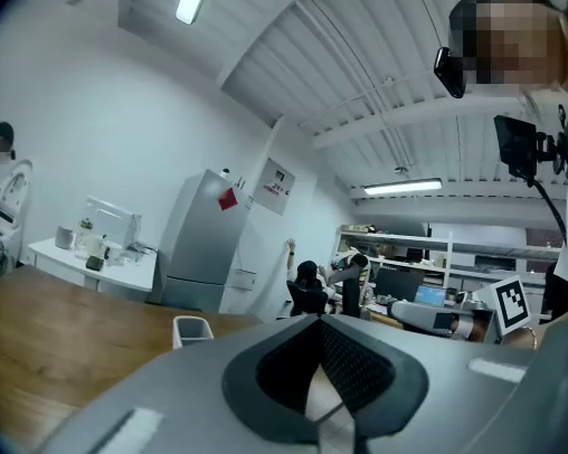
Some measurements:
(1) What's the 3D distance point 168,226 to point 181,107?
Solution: 4.3 feet
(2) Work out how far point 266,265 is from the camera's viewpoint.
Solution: 6.9 feet
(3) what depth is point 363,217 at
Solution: 12.2 feet
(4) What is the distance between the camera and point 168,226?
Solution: 4.9 feet
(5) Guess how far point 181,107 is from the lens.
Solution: 5.2 feet
